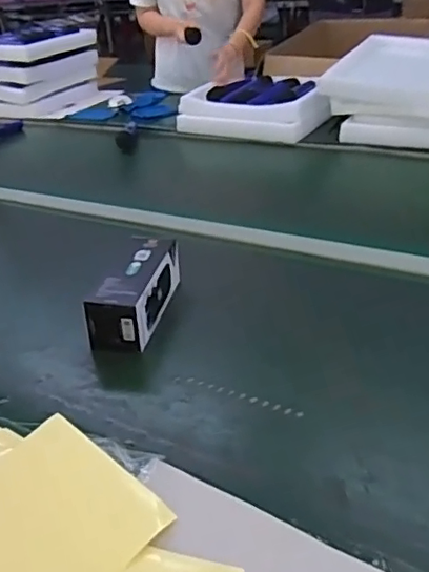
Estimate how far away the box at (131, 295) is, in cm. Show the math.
Opposite edges: (161, 238), (100, 350)
Physical size ≈ 17.9 cm
Apparent size = √((161 − 100)² + (350 − 238)²) = 128 px
Focal length ≈ 590 px
Depth = focal length × physical size ÷ apparent size = 590 × 17.9 ÷ 128 = 82.5 cm
